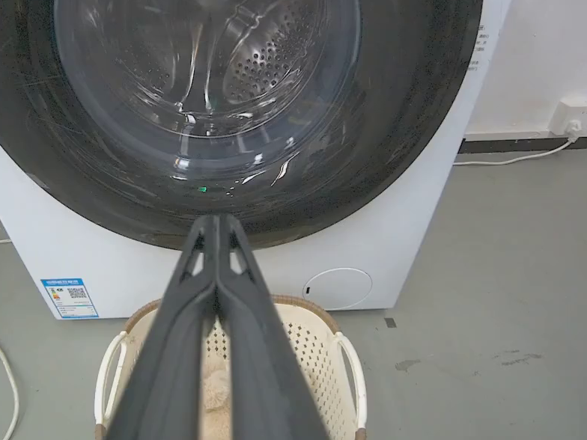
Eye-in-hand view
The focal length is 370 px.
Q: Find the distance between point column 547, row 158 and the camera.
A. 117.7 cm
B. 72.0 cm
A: A.
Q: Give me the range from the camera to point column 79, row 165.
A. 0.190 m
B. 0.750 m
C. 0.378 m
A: C.
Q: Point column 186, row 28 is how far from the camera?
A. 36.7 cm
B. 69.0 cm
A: A.
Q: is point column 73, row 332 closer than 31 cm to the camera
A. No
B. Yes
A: A.
